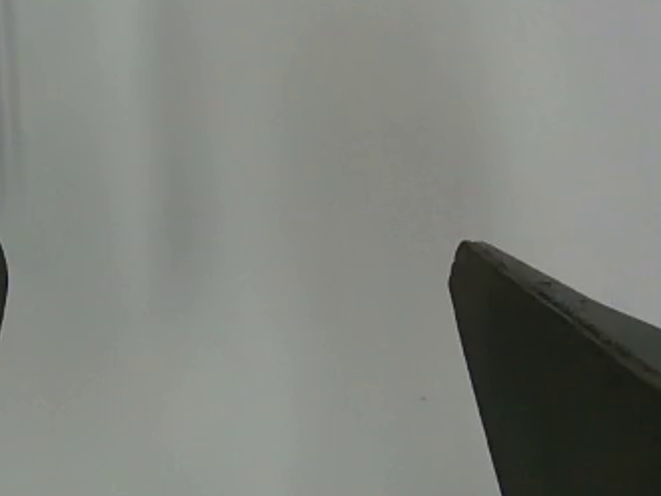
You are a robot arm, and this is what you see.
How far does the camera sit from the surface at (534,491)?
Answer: 12.0 cm.
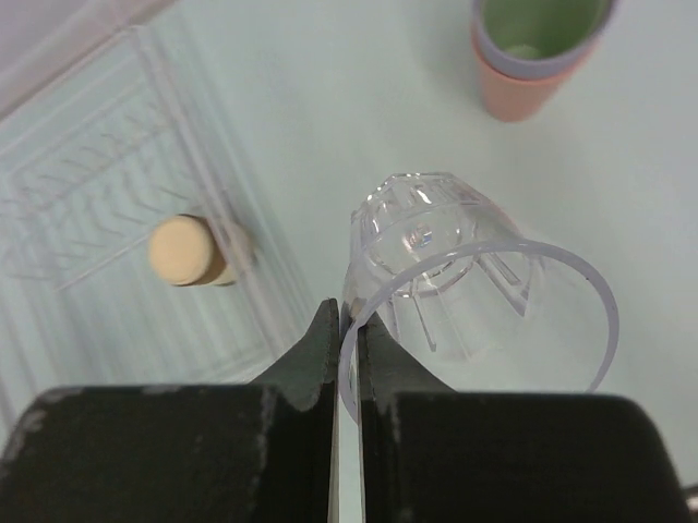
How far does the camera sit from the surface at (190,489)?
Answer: 3.0 cm.
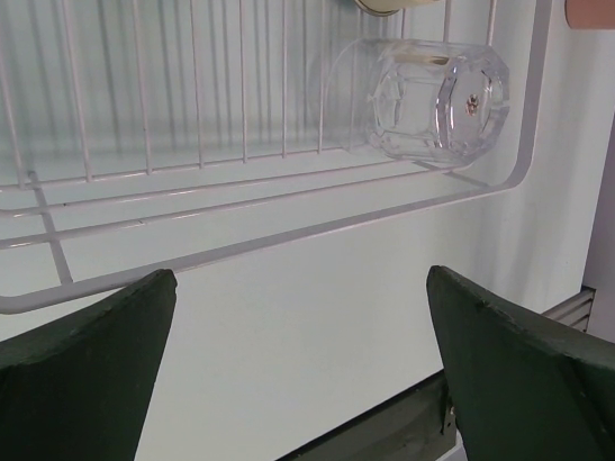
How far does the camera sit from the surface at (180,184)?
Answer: 26.8 cm.
